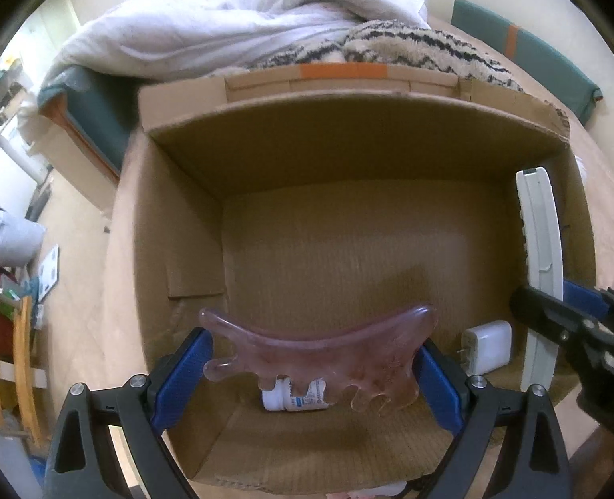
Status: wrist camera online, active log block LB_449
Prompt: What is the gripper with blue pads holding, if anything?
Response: It is holding a translucent pinkish piece with several short prongs along its lower edge.

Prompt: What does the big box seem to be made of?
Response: It seems to be made of brown cardboard.

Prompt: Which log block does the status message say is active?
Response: LB_449

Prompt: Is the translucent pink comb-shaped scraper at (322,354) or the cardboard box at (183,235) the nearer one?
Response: the translucent pink comb-shaped scraper

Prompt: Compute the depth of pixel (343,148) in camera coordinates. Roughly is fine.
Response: 139 mm

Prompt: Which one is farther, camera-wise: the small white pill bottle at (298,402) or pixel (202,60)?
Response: pixel (202,60)

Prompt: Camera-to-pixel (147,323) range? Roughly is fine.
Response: 87 mm

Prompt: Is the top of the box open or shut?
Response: The top of the box is open.

